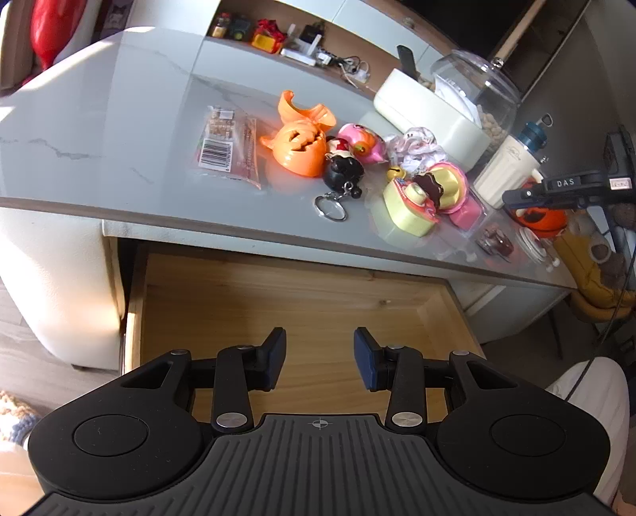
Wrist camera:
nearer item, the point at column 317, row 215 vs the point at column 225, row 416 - The point at column 225, row 416.
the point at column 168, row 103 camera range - 19.7 centimetres.
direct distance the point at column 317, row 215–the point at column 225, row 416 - 14.4 centimetres.
